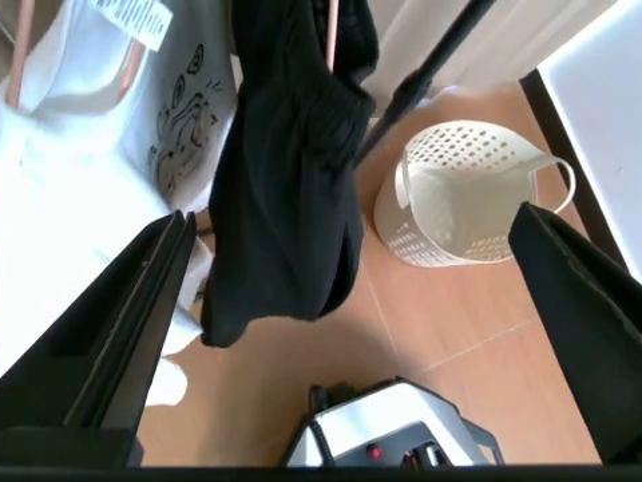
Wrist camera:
1. What distance is the spot at pixel (594, 173) from the camera at?
1. 2.06 m
2. 1.45 m
2
2. Where along the depth axis is the spot at pixel (558, 143), counting from the camera?
1. 1.53 m
2. 2.90 m
3. 5.48 m
1
3. Measure the straight-line distance from the spot at pixel (594, 173) to the spot at pixel (434, 107).
1. 0.32 m
2. 0.18 m
3. 0.57 m
4. 1.02 m
3
4. how far away is the spot at pixel (456, 170) from the camera in this shot
1. 0.36 m
2. 0.56 m
3. 1.37 m
4. 0.88 m
3
